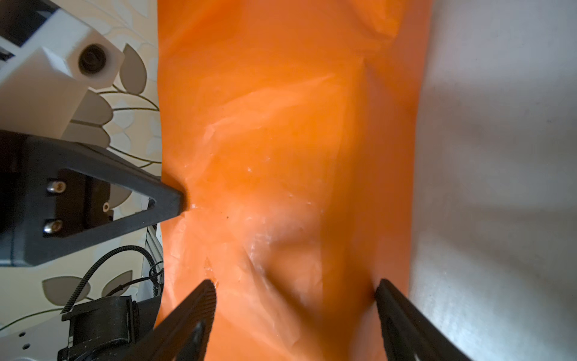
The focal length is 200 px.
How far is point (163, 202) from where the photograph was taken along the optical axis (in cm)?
12.5

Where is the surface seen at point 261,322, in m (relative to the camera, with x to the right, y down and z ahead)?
(-0.015, 0.063, 0.095)

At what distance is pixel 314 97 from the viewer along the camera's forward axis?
82 mm

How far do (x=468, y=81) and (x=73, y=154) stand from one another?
225 mm

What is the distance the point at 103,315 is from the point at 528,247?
507 mm

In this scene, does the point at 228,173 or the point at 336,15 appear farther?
the point at 228,173

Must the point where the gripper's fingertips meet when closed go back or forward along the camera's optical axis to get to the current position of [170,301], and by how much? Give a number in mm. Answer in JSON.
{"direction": "forward", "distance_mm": 42}

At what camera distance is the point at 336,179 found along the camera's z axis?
83 millimetres

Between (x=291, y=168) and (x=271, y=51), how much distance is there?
0.05m

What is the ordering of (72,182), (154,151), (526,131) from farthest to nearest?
(154,151), (72,182), (526,131)

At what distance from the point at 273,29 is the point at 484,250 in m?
0.15

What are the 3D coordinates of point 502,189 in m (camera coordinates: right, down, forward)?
(0.112, 0.007, 0.108)

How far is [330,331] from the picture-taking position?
8.2 centimetres

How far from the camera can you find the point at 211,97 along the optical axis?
10.9 centimetres

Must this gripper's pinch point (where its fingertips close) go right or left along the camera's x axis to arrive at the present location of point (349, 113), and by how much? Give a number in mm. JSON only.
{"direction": "right", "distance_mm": 22}

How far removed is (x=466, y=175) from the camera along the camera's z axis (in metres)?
0.12

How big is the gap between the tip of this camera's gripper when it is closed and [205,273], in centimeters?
5.8

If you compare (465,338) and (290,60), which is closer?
(290,60)

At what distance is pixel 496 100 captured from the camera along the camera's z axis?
0.11 meters

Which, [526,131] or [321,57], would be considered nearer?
[321,57]

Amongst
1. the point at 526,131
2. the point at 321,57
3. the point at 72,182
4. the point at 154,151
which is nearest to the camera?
the point at 321,57

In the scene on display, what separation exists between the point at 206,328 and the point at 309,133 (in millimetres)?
90

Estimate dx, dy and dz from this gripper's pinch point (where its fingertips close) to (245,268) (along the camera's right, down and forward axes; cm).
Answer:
(-2.4, -0.8, 0.6)

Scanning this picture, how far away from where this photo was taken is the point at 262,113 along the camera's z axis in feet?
0.31

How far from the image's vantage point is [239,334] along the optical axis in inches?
4.09

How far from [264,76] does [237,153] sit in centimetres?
3.7

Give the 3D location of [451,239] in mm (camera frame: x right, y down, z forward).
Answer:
(95, 35, 121)
